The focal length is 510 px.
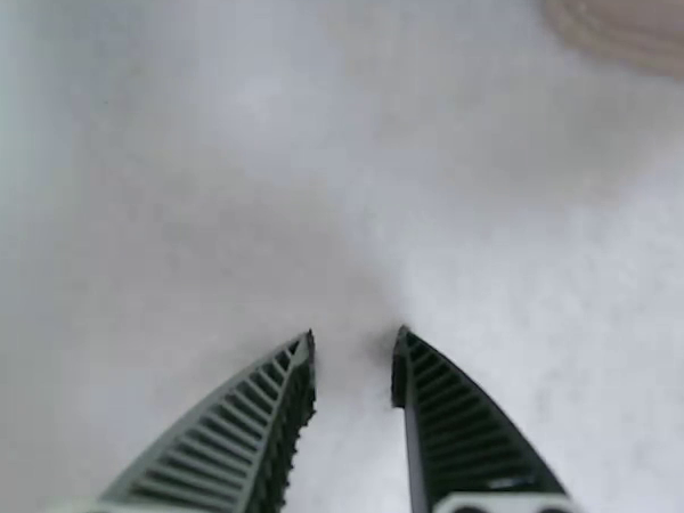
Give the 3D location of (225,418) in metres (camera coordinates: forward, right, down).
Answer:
(0.096, -0.022, 0.030)

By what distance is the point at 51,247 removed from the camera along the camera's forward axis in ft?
0.449

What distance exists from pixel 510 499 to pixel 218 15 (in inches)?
4.58

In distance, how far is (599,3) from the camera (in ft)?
0.352

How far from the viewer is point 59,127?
131 mm

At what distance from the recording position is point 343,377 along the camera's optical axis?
0.431 ft

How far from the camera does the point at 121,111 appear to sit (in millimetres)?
129

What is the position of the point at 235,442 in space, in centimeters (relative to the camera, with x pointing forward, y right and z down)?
(9.1, -1.9, 3.3)

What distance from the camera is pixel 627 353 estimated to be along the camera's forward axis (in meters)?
0.121

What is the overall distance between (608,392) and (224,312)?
96mm

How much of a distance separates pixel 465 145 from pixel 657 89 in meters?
0.042

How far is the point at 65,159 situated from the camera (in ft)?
0.434

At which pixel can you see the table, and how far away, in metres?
[186,157], 0.128 metres

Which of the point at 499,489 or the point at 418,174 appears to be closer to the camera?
the point at 499,489

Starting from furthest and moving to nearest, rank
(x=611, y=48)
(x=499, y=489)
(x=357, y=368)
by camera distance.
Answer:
(x=357, y=368)
(x=611, y=48)
(x=499, y=489)

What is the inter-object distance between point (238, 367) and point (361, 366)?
3.2 cm

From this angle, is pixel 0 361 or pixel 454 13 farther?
pixel 0 361

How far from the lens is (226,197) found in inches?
5.05
